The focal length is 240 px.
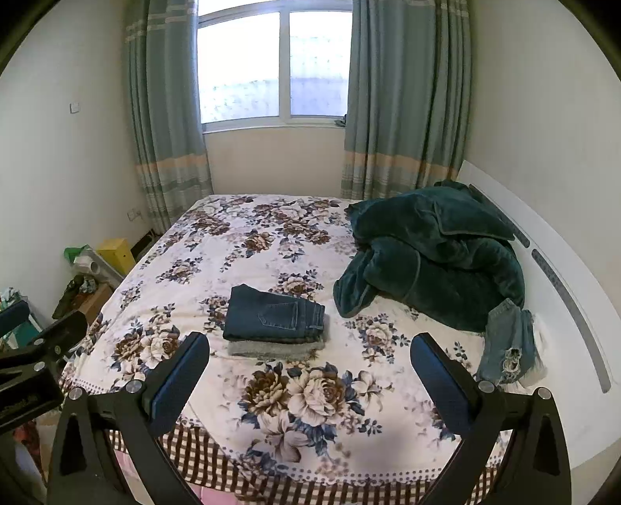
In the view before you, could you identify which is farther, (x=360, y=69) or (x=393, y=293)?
(x=360, y=69)

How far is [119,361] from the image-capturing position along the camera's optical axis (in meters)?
0.608

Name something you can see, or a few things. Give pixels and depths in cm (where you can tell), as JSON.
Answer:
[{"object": "crumpled dark green blanket", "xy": [429, 257], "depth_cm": 83.8}, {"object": "white headboard", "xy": [566, 296]}]

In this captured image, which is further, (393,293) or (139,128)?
(139,128)

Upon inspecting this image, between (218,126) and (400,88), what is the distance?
1.490m

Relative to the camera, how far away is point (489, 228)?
78.0 cm

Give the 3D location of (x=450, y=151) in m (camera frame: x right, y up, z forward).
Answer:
(1.042, 0.760, 1.418)

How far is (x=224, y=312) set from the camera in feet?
2.814

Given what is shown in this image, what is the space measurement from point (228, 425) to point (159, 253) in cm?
106.1

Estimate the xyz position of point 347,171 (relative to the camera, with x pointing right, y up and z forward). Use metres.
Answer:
(0.282, 0.619, 1.701)

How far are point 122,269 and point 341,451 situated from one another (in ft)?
6.451

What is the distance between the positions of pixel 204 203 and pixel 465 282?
5.836 ft

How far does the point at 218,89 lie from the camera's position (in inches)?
61.12

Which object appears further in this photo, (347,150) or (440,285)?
(347,150)

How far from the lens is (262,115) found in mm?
1707

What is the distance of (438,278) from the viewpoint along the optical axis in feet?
2.663

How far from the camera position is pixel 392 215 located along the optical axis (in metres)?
0.879

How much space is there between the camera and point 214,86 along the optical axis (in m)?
1.534
